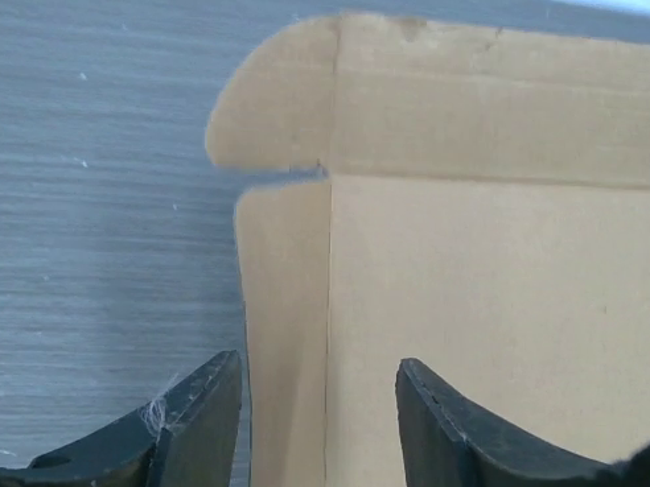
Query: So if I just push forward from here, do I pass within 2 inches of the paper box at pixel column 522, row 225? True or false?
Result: false
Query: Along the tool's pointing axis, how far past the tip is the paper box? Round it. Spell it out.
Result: four inches
